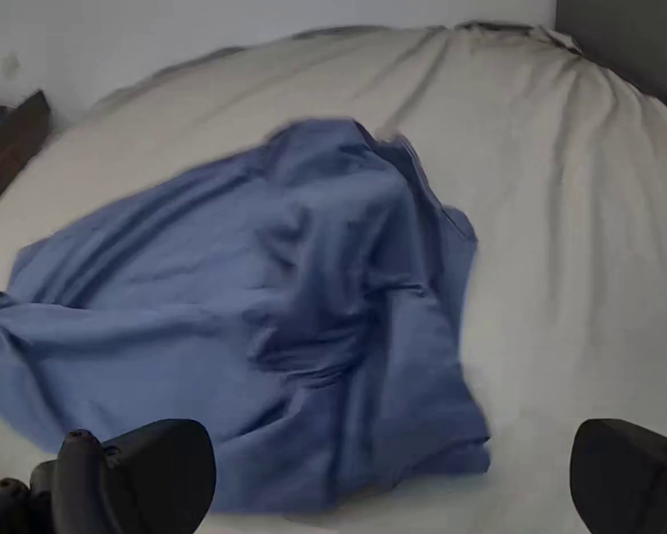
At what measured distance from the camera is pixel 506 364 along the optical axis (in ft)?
0.548

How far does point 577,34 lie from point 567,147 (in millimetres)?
815

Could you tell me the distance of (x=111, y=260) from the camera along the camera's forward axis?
0.301 meters

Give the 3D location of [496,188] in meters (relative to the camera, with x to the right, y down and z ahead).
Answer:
(0.149, -0.075, 0.268)

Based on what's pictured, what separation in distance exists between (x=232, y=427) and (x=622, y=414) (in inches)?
9.26

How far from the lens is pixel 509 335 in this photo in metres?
0.178

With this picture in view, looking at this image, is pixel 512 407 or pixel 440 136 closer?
pixel 512 407

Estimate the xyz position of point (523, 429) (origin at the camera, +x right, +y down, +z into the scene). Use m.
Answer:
(0.101, 0.090, 0.141)

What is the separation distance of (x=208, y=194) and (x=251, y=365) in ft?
0.726

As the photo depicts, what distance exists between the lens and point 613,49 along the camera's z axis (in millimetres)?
492

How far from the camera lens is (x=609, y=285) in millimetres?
181

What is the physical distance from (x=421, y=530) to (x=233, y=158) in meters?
0.406

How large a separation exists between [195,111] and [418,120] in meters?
0.450

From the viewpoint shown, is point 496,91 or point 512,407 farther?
point 496,91

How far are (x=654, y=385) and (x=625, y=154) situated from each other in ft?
1.038

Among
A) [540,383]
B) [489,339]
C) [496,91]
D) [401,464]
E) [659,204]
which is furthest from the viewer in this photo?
[496,91]

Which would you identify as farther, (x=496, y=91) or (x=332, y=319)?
(x=496, y=91)

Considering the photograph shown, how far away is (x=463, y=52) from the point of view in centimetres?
60.2

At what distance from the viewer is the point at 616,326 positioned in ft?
0.527

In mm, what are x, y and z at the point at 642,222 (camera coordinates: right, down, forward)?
(292, -46, 210)

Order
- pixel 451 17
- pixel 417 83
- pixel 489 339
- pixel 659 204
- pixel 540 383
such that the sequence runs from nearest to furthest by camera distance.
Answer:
pixel 540 383 → pixel 489 339 → pixel 659 204 → pixel 417 83 → pixel 451 17

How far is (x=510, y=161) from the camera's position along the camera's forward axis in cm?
29.3

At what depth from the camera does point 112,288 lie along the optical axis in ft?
0.915
